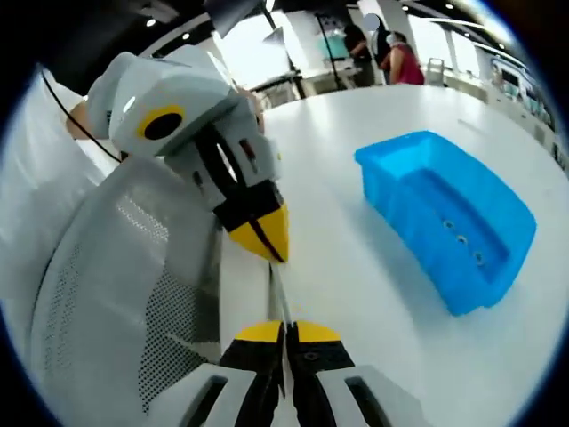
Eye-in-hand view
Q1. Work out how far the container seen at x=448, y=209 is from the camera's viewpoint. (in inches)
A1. About 5.7 in.

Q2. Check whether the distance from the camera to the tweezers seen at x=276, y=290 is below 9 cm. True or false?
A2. False.

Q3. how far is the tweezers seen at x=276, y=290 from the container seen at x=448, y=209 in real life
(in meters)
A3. About 0.194 m.

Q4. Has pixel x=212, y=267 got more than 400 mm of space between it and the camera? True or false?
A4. False.

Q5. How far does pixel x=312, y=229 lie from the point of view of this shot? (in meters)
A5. About 0.189 m.

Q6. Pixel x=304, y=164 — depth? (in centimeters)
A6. About 27.5 cm.

